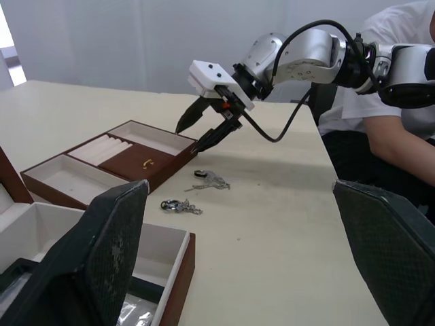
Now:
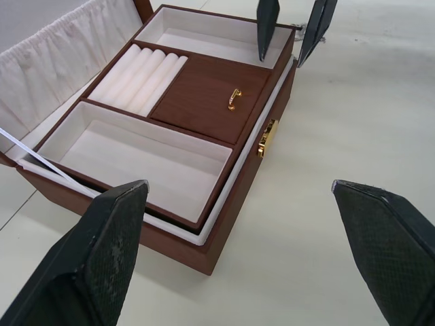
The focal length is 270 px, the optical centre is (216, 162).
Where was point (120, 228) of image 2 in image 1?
on the gripper
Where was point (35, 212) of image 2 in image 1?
out of view
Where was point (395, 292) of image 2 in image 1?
on the gripper
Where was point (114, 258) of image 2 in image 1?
on the gripper
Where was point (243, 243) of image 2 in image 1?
out of view
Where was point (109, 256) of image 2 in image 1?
on the gripper
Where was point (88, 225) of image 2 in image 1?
on the gripper
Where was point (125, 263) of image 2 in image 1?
on the gripper
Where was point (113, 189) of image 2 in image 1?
on the gripper
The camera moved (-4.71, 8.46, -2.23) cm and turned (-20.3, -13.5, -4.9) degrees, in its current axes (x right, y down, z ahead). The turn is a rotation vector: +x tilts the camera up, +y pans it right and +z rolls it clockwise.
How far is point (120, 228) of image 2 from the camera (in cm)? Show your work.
In image 1: it moves with the camera, so can't triangulate
Estimated depth ≈ 7.3 cm
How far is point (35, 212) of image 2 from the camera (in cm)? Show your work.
In image 1: out of view, so can't triangulate
Estimated depth ≈ 25.0 cm
